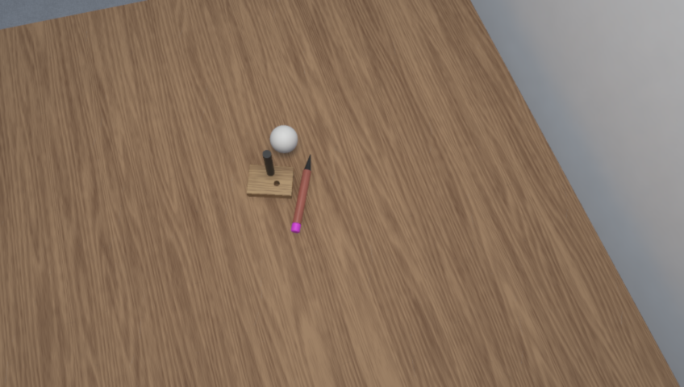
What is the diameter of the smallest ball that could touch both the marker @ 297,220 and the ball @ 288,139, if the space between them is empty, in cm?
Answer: approximately 2.5 centimeters
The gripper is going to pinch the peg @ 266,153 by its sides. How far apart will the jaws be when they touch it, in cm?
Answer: approximately 1.2 centimeters
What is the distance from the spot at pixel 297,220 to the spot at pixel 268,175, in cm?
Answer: approximately 8.4 centimeters
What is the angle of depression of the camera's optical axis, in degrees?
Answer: approximately 69 deg
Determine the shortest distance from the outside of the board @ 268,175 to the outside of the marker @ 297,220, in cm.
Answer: approximately 0.9 centimeters
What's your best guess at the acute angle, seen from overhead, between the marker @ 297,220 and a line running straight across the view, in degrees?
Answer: approximately 81 deg
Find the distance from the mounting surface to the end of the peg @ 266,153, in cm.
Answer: approximately 6.6 centimeters
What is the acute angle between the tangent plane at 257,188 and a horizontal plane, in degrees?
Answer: approximately 0 deg
